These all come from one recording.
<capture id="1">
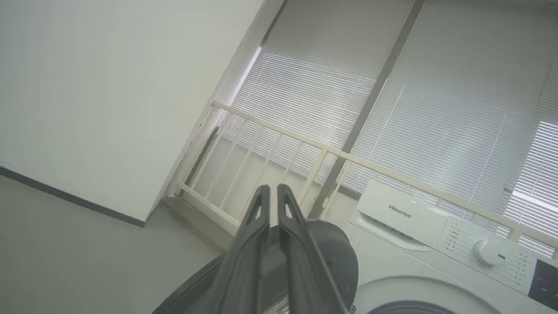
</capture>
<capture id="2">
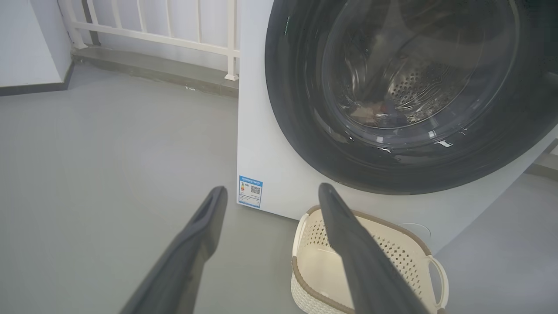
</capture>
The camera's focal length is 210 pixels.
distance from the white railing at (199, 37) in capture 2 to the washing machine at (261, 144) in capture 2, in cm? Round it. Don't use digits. one hundred three centimetres
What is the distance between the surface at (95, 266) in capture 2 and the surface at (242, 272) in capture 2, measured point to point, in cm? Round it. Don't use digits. thirty-four centimetres
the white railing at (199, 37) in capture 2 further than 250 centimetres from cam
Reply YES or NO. NO
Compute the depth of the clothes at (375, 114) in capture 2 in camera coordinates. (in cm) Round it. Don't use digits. forty-two centimetres
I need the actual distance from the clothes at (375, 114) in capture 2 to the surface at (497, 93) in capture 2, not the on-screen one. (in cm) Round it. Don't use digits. nineteen centimetres
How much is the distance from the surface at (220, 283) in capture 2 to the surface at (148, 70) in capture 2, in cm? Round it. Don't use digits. one hundred thirty-six centimetres
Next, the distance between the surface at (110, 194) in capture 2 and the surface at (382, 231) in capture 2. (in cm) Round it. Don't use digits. seventy-nine centimetres
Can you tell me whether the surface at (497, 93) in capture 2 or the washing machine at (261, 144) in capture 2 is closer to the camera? the surface at (497, 93) in capture 2
